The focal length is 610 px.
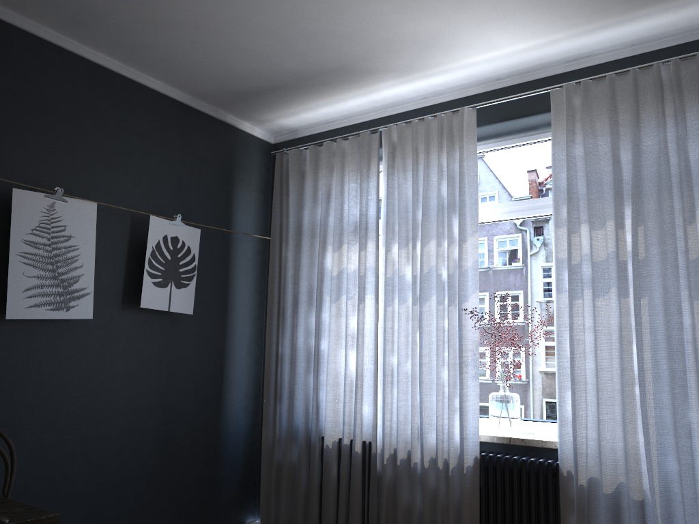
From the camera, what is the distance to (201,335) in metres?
4.10

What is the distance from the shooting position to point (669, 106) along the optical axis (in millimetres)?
3044

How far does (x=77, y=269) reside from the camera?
130 inches

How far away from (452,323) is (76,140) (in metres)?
2.39

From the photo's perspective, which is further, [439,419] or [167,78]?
[167,78]

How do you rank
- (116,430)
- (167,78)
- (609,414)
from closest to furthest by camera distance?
1. (609,414)
2. (116,430)
3. (167,78)

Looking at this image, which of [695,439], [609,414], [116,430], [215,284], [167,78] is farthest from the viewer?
[215,284]

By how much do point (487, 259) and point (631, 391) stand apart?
1.27 meters

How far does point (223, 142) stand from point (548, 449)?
2.98 m

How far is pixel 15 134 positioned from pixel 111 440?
1764 millimetres

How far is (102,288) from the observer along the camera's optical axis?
11.5ft

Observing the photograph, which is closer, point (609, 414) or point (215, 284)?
point (609, 414)

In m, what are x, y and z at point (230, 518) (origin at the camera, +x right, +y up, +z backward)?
(-0.83, -1.72, -4.21)

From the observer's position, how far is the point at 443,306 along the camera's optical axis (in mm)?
3563

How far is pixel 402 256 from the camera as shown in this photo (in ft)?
12.4

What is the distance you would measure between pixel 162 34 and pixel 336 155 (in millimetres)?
1378

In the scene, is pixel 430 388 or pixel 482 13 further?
pixel 430 388

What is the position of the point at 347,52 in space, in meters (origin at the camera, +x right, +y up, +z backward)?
(-0.01, 1.27, -3.49)

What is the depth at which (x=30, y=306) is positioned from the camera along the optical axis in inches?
121

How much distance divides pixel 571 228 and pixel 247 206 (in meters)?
2.38

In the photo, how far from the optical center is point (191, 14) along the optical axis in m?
3.15

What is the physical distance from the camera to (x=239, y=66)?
3691mm

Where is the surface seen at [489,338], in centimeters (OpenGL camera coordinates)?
(82, -39, -355)
